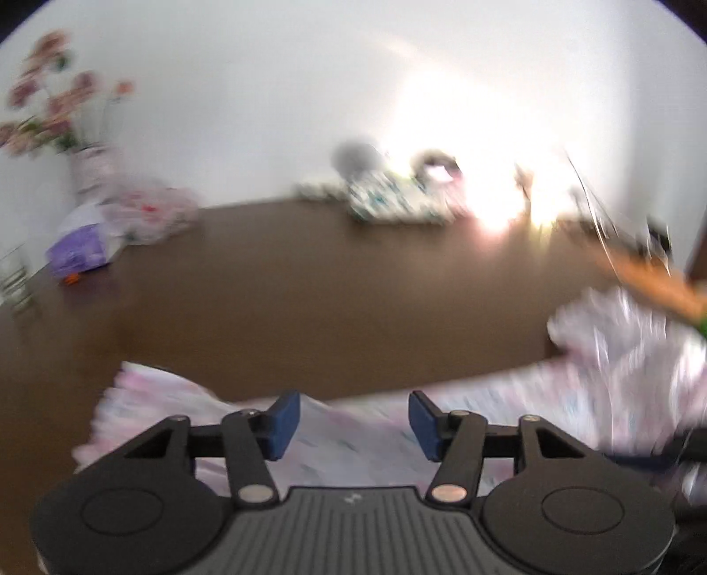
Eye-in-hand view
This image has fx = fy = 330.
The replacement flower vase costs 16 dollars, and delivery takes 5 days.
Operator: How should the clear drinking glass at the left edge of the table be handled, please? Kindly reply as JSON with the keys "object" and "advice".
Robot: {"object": "clear drinking glass", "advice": "Grip it gently around the sides, keep it upright and set it down softly, as it could break."}
Operator: Tell me if the fabric at (345, 438) is nearer to the camera than 12 inches. (yes/no)
Robot: yes
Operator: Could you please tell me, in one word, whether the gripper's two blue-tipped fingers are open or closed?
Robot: Open
Operator: What's the camera depth reading for the spot at pixel (214, 303), in inches? Tell me briefly.
Robot: Around 11.6 inches.
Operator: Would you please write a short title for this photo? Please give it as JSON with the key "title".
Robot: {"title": "Robot Gripper Facing a Dark Brown Tabletop"}
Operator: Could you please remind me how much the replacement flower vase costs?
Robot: 16 dollars
Operator: Along the viewing direction, how far away is the spot at pixel (522, 369), in inches? Tell me briefly.
Robot: About 8.2 inches.
Operator: Tell me: the spot at pixel (425, 115) or the spot at pixel (462, 425), which is nearer the camera? Tell me briefly.
Robot: Should be the spot at pixel (462, 425).
